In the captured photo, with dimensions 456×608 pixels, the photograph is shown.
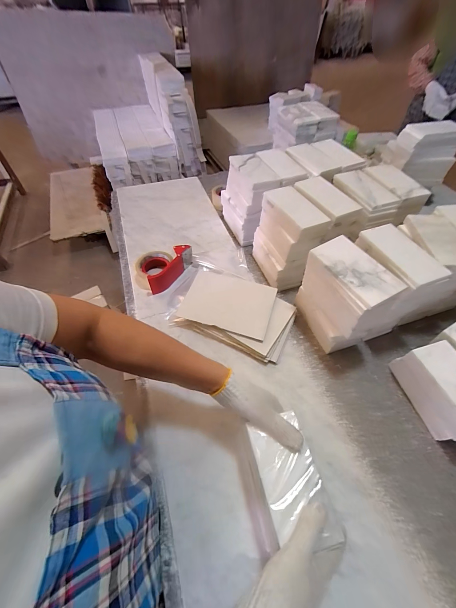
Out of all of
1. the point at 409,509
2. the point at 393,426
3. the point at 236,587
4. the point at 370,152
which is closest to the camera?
the point at 236,587

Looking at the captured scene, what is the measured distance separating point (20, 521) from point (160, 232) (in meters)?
0.755

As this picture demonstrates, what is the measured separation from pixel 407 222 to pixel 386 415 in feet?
1.310

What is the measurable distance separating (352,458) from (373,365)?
0.668ft

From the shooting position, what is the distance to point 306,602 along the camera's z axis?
27.0 cm

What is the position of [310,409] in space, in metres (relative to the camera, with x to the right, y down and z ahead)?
(0.153, 0.197, 0.490)

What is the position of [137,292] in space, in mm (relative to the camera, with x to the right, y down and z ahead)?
(-229, -29, 664)

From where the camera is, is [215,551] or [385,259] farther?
[385,259]

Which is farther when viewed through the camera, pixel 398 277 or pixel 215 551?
pixel 398 277

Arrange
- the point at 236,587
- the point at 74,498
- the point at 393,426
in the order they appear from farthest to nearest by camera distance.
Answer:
the point at 393,426
the point at 236,587
the point at 74,498

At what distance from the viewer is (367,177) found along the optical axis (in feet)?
2.191

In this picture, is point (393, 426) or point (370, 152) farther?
point (370, 152)

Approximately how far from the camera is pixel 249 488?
0.408m

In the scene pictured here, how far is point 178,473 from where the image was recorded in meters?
0.426

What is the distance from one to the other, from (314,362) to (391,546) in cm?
29.3

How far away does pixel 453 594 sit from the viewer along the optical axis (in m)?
0.354

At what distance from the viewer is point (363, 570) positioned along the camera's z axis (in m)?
0.364

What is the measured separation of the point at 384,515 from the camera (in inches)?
15.85

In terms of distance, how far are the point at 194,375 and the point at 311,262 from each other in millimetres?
303

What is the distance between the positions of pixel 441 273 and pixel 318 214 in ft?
0.803

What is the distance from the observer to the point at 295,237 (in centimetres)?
55.6

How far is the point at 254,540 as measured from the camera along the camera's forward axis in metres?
0.372

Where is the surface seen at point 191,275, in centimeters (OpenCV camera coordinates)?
(-9.5, -7.3, 67.8)
